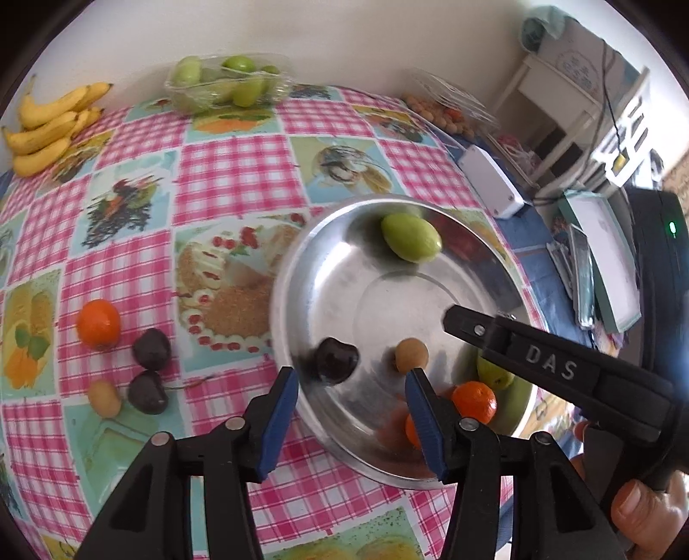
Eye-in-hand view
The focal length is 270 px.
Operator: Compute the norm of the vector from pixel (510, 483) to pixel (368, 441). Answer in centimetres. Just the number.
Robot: 15.9
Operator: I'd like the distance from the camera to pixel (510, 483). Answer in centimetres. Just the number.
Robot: 17.0
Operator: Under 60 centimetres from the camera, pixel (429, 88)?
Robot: Yes
